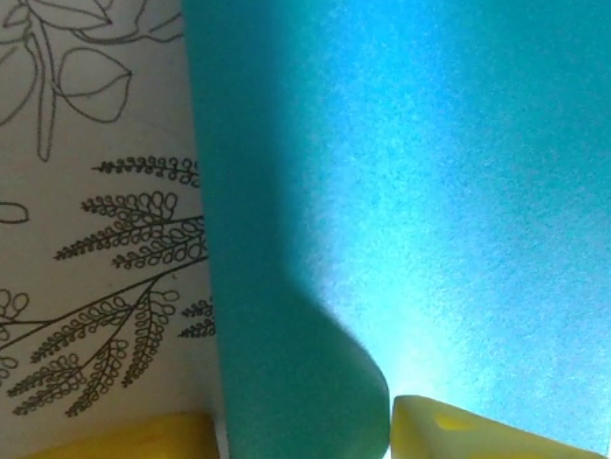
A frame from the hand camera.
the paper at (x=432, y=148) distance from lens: 84 millimetres
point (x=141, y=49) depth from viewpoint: 69 millimetres
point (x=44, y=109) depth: 67 millimetres
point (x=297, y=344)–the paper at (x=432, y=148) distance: 38 millimetres
